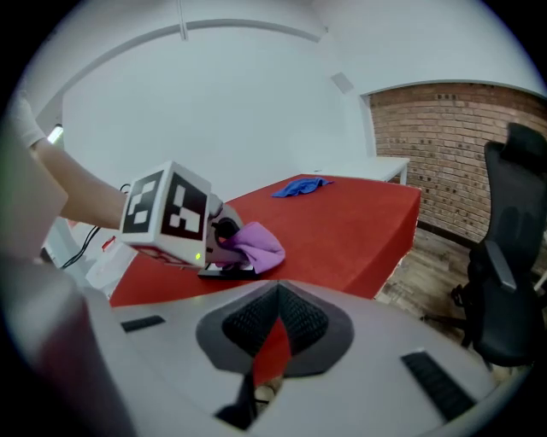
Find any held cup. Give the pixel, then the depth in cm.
Not in frame
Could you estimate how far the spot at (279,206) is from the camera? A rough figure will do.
53 centimetres
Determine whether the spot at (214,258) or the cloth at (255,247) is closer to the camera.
The spot at (214,258)
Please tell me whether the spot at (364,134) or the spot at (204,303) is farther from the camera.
The spot at (364,134)
